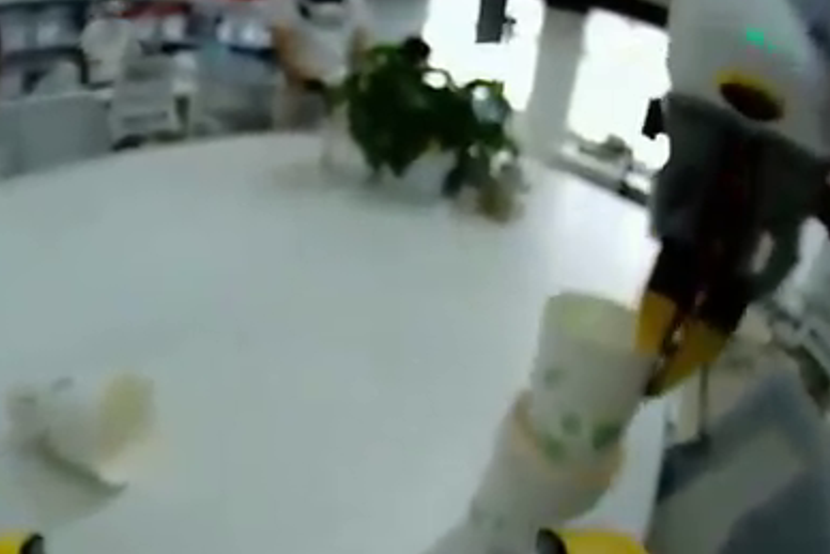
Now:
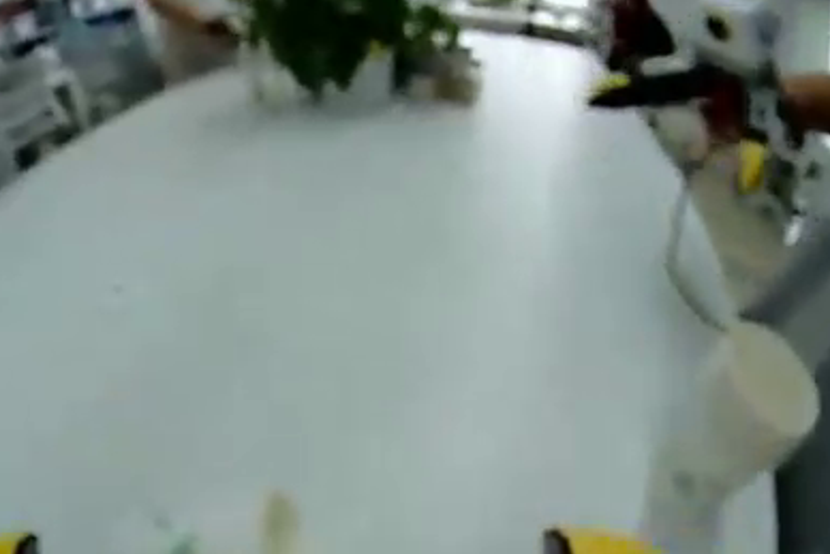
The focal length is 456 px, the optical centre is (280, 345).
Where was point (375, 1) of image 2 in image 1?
[445, 105]
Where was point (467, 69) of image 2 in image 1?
[513, 192]
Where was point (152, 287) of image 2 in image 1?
[162, 266]
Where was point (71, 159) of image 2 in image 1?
[156, 157]
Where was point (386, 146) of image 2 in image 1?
[408, 232]
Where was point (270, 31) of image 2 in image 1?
[349, 106]
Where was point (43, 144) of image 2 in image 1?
[148, 139]
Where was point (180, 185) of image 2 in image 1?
[227, 206]
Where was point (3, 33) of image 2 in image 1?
[151, 26]
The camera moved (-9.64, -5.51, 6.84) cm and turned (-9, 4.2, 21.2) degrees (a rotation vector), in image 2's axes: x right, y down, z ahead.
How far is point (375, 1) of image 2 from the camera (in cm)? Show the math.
Match in image 1: (445, 105)
Lens distortion: too large to triangulate
Estimated depth ≈ 57.0 cm
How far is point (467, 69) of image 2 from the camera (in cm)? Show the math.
Match in image 1: (513, 192)
Lens distortion: too large to triangulate
Estimated depth ≈ 68.4 cm
